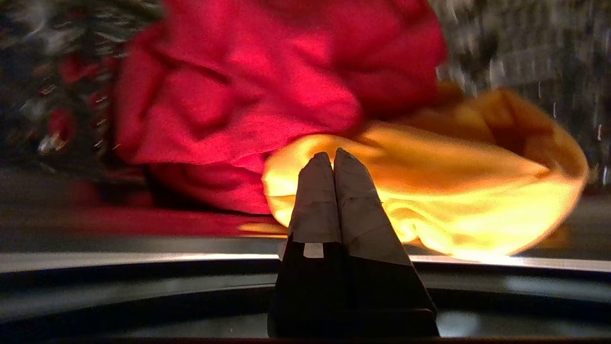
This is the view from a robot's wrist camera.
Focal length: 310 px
By my estimate, the spot at (294, 165) is 17.3 cm from the camera.
